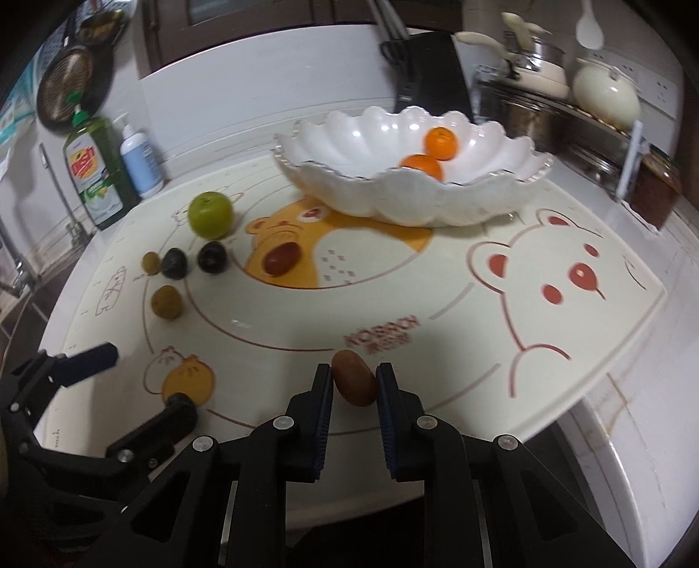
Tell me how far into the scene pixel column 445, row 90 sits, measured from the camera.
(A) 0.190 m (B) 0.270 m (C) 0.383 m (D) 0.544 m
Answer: C
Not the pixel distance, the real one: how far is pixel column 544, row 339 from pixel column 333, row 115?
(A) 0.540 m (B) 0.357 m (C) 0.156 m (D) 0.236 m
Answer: B
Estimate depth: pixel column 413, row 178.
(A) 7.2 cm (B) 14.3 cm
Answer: B
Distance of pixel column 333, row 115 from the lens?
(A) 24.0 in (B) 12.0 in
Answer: B
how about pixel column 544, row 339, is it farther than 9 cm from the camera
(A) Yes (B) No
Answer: A
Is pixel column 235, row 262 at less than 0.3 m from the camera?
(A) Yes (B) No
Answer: A
